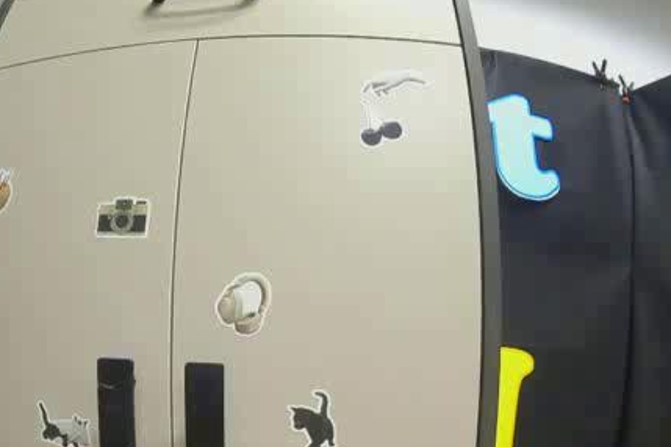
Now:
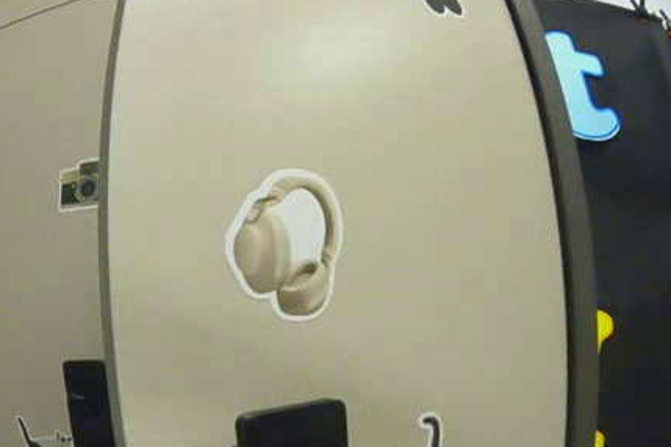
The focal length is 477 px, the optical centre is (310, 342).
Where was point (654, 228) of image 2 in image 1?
[575, 282]
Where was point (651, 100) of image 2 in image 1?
[594, 163]
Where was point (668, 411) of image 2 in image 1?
[574, 435]
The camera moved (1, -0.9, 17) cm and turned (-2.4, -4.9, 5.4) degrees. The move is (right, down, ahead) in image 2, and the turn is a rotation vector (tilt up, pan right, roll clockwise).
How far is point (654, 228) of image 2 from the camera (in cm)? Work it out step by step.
In image 1: (575, 282)
Lens distortion: too large to triangulate
Depth ≈ 56.8 cm
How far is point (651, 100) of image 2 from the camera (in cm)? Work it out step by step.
In image 1: (594, 163)
Lens distortion: too large to triangulate
Depth ≈ 52.5 cm
